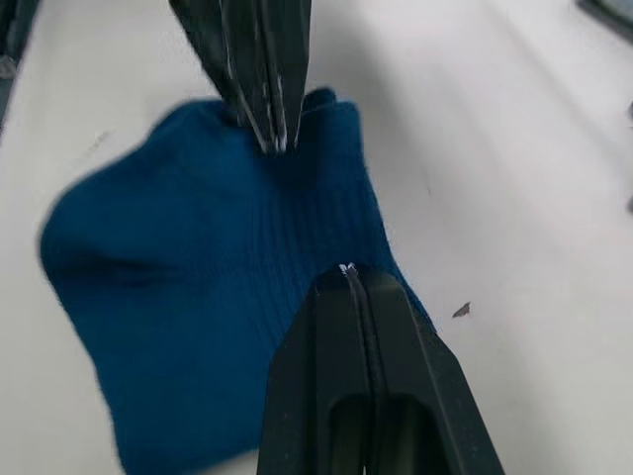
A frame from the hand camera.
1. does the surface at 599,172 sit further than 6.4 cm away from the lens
Yes.
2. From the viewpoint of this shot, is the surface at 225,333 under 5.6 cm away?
No.
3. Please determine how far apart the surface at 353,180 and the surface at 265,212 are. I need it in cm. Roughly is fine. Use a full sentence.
Taking depth into account, the surface at 353,180 and the surface at 265,212 are 3 cm apart.
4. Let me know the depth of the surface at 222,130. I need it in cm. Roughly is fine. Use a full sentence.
The surface at 222,130 is at a depth of 13 cm.
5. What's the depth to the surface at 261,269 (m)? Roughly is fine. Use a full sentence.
The surface at 261,269 appears at a camera distance of 0.11 m.
